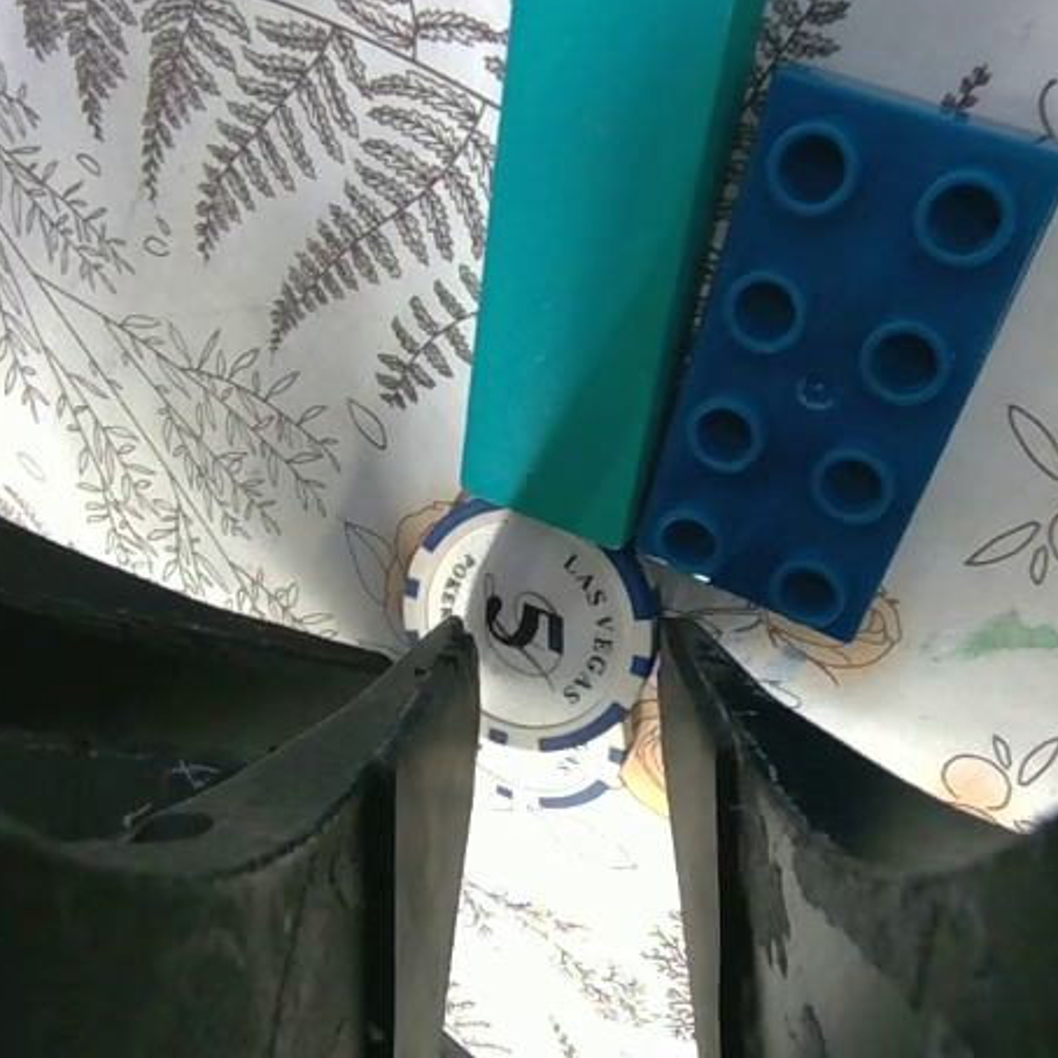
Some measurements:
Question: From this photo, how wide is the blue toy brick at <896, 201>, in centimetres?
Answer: 3.1 centimetres

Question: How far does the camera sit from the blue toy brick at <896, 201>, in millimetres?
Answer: 106 millimetres

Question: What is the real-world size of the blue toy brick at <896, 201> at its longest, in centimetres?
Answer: 6.1 centimetres

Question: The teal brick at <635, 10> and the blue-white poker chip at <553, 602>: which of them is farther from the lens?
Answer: the blue-white poker chip

